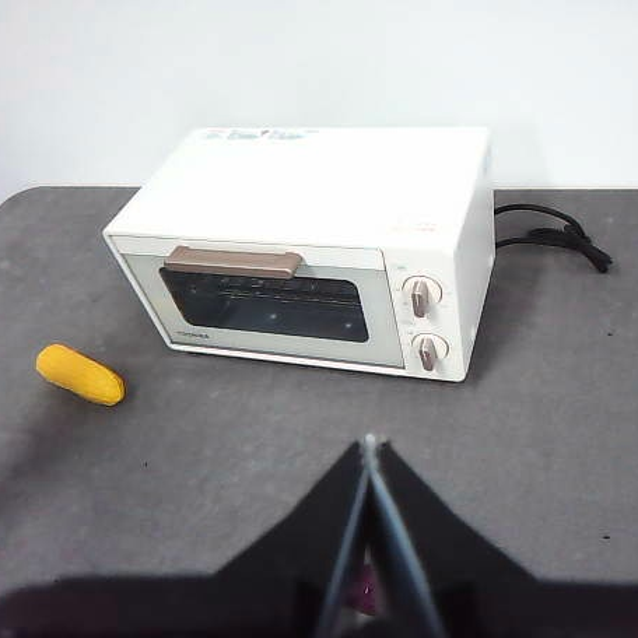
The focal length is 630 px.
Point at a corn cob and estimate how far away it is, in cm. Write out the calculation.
Position in the image: (80, 374)
Edge pixels: (72, 394), (89, 359)
Size in the image = √((89 − 72)² + (394 − 359)²) = 39 px
Actual size ≈ 4.4 cm
Distance from the camera = focal length × actual size / size in the image = 630 × 4.4 / 39 = 71.1 cm
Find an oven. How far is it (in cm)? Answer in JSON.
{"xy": [314, 253], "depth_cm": 57.8}
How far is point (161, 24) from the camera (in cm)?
87.1
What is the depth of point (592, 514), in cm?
56.6
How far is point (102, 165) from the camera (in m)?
1.081
